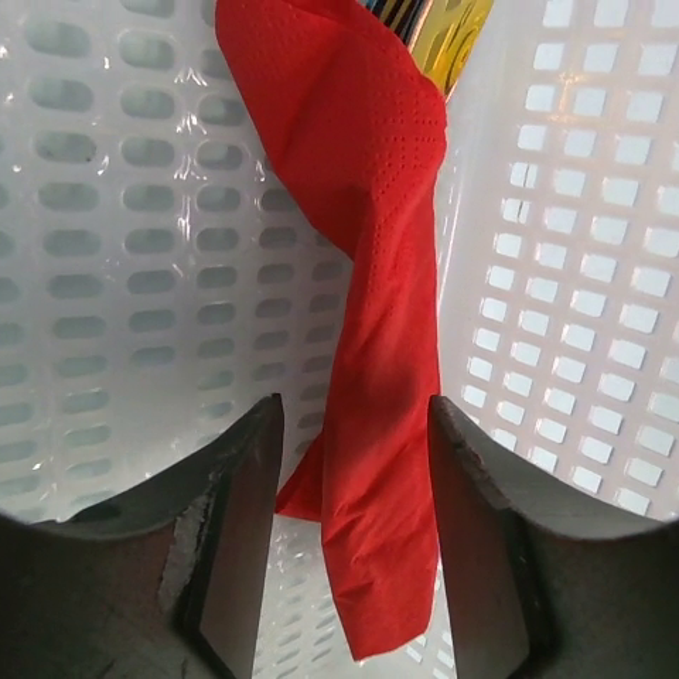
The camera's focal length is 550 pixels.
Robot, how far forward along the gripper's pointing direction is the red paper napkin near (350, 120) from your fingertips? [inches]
0.9 in.
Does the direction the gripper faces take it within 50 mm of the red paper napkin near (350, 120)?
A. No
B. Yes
A.
